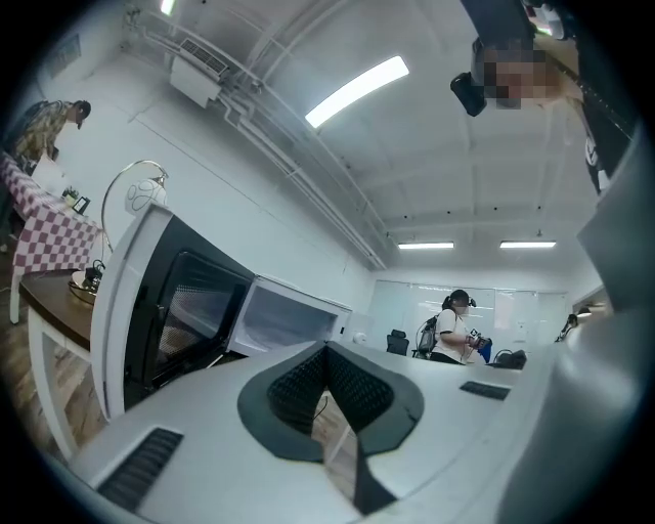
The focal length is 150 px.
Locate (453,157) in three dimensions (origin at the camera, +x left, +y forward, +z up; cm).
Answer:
(-219.2, 195.6, 184.1)

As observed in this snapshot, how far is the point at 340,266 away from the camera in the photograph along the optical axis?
3754mm

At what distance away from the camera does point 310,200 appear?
2802 millimetres

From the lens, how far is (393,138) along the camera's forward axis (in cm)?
212.4

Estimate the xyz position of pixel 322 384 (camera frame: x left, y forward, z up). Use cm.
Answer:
(0.4, 9.3, -8.7)

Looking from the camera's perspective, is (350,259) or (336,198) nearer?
(336,198)

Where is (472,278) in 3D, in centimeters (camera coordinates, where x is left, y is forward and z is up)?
(-358.4, 303.5, -43.0)

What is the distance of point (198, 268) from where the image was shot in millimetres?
153

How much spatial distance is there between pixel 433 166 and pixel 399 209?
1.35m

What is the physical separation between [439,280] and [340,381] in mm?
4516

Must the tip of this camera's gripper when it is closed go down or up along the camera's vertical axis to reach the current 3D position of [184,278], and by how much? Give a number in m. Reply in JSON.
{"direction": "up", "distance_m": 0.034}

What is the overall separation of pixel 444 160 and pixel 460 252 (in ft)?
8.39

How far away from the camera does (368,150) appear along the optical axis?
2487 mm

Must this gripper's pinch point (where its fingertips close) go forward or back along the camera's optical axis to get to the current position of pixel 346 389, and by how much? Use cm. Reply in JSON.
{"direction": "back", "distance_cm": 3.4}

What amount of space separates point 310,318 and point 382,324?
3.78 metres

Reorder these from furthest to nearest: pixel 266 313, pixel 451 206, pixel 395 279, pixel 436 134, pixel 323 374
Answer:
pixel 395 279 > pixel 451 206 > pixel 436 134 > pixel 266 313 > pixel 323 374

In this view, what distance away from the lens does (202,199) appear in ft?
5.71

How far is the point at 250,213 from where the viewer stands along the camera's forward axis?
226.1 centimetres

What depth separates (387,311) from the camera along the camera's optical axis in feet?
13.01

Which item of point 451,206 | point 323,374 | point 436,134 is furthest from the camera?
point 451,206

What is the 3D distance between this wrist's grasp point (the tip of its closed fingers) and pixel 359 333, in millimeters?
409

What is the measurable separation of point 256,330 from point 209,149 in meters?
2.72

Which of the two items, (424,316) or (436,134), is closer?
(436,134)

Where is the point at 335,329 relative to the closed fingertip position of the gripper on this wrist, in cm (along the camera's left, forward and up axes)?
(-1.3, 37.5, -16.9)

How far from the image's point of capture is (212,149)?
5.642 feet

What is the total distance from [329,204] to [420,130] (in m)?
2.05

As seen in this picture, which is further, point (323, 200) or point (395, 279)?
point (395, 279)
